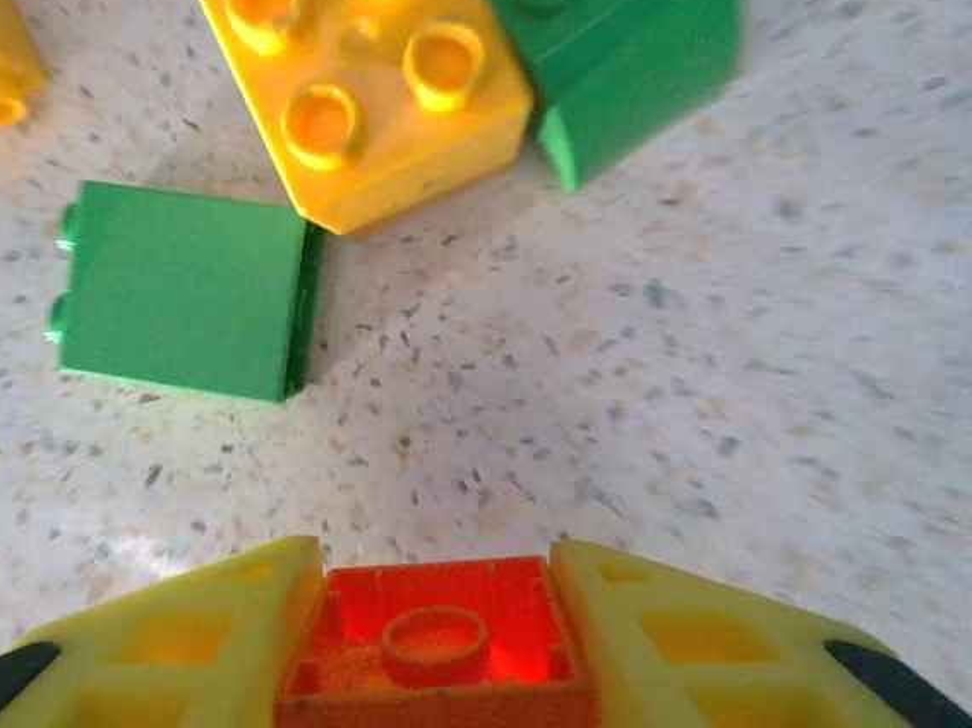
Between the four-stud yellow brick at (360, 35) and the green brick at (192, 290), what's closest to the camera?
A: the four-stud yellow brick B: the green brick
A
How much jaw opening does the green brick at (192, 290) require?
A: 26 mm B: 61 mm C: 93 mm D: 39 mm
D
